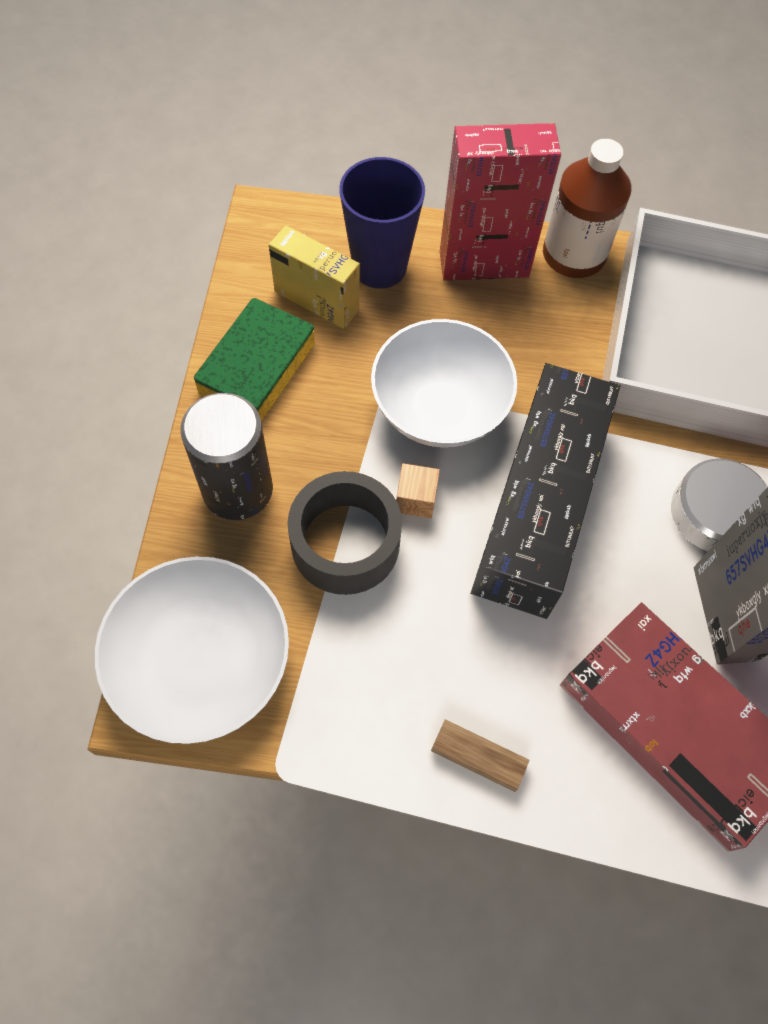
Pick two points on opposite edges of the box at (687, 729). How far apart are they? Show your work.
Real span ≈ 9.9 cm
Edges: (647, 770), (731, 685)
Span in the image = sqrt((731 - 647)^2 + (770 - 685)^2) = 120 px
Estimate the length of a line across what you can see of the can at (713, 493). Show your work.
Real span ≈ 8.5 cm
Edges: (679, 531), (741, 464)
Span in the image = sqrt((741 - 679)^2 + (531 - 464)^2) = 91 px
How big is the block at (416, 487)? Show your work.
Real span ≈ 4.6 cm
Edges: (413, 515), (420, 466)
Span in the image = sqrt((420 - 413)^2 + (515 - 466)^2) = 49 px
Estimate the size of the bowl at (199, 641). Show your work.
Real span ≈ 15.9 cm
Edges: (121, 719), (261, 580)
Span in the image = sqrt((261 - 121)^2 + (719 - 580)^2) = 197 px
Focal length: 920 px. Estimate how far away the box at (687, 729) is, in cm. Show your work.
Distance from the camera = focal length * real span / span in the image = 920 * 9.9 / 120 = 75.9 cm
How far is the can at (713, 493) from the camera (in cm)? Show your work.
Distance from the camera = focal length * real span / span in the image = 920 * 8.5 / 91 = 85.9 cm
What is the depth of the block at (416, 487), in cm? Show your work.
Distance from the camera = focal length * real span / span in the image = 920 * 4.6 / 49 = 86.4 cm
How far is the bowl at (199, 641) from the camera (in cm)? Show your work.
Distance from the camera = focal length * real span / span in the image = 920 * 15.9 / 197 = 74.3 cm
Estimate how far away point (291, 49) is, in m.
2.173
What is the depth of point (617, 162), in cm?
85.7
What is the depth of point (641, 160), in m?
2.055
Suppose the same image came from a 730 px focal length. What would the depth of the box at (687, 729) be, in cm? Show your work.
Distance from the camera = focal length * real span / span in the image = 730 * 9.9 / 120 = 60.2 cm
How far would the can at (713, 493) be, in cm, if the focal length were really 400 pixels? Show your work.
Distance from the camera = focal length * real span / span in the image = 400 * 8.5 / 91 = 37.4 cm
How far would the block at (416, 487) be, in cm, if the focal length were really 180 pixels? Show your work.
Distance from the camera = focal length * real span / span in the image = 180 * 4.6 / 49 = 16.9 cm
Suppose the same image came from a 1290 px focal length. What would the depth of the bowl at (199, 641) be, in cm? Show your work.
Distance from the camera = focal length * real span / span in the image = 1290 * 15.9 / 197 = 104.1 cm
